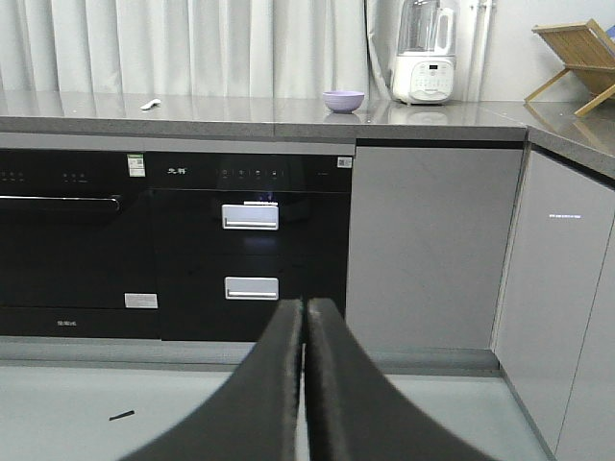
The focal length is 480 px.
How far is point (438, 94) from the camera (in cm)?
167.7
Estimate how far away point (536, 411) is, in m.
1.262
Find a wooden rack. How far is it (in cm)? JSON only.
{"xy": [577, 53], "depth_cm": 159.5}
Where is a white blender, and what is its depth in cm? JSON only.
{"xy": [423, 53], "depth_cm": 165.6}
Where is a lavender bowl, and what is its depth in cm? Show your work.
Position in the image: (343, 101)
Edge pixels: (325, 102), (361, 102)
Apparent size = 361 - 325 = 36 px
True size ≈ 11.2 cm
Distance from the camera = focal length * true size / apparent size = 480 * 11.2 / 36 = 149.3 cm
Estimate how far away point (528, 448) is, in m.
1.291
